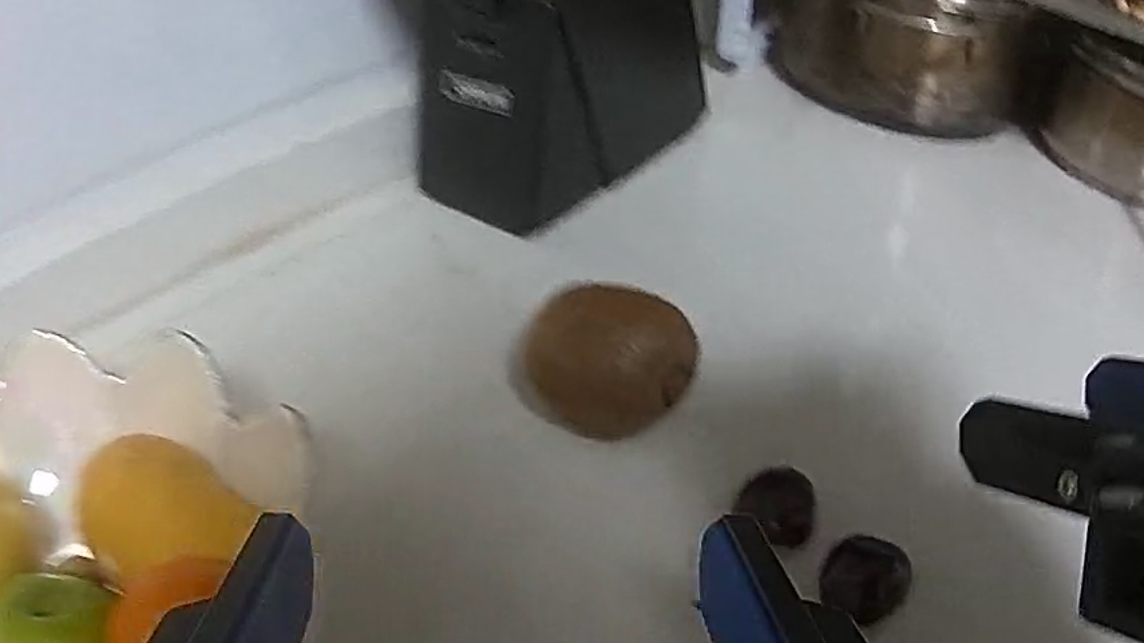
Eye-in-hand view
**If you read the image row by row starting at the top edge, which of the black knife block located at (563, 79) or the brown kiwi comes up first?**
The black knife block

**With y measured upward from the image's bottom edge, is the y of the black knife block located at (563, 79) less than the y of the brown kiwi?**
No

